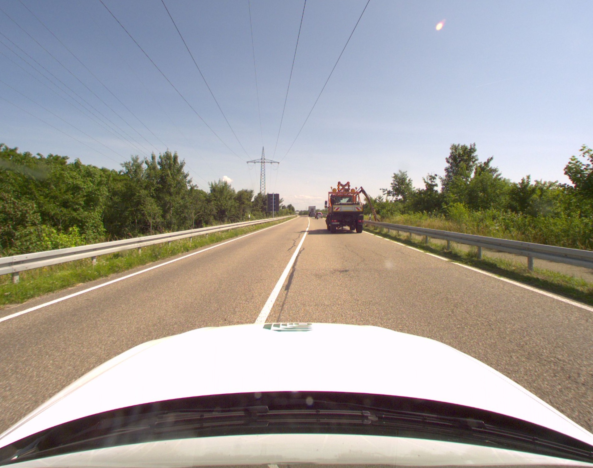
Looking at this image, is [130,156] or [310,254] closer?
[310,254]

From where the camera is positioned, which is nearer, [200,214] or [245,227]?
[245,227]

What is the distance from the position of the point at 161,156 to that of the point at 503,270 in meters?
26.2

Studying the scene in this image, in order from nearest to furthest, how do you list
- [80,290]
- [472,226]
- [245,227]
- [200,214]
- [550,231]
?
[80,290] → [550,231] → [472,226] → [245,227] → [200,214]

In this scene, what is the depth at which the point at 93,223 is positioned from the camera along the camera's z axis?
17.8 m

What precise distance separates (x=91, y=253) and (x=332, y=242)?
10198 millimetres

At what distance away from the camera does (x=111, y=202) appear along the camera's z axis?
23.9 metres

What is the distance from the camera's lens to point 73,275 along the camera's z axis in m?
6.46

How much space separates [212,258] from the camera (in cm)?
985

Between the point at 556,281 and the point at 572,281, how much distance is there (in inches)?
12.7

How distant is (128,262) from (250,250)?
15.5ft

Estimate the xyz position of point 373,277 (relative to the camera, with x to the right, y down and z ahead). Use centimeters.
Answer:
(172, 95, 691)

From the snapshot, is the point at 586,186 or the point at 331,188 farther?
the point at 331,188

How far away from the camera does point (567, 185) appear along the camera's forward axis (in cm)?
1476

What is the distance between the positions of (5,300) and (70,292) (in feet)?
3.25

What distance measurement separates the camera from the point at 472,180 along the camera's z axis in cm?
2411

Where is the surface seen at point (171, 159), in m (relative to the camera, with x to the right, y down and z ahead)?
(-11.51, -6.77, 26.49)

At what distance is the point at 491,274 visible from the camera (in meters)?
7.19

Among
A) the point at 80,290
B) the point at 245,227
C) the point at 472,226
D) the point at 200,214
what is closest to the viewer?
the point at 80,290

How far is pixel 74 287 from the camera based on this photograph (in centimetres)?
621

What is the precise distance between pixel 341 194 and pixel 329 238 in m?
7.43

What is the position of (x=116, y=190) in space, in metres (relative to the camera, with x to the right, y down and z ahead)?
(-15.15, -3.59, 24.25)

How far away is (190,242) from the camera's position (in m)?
12.5
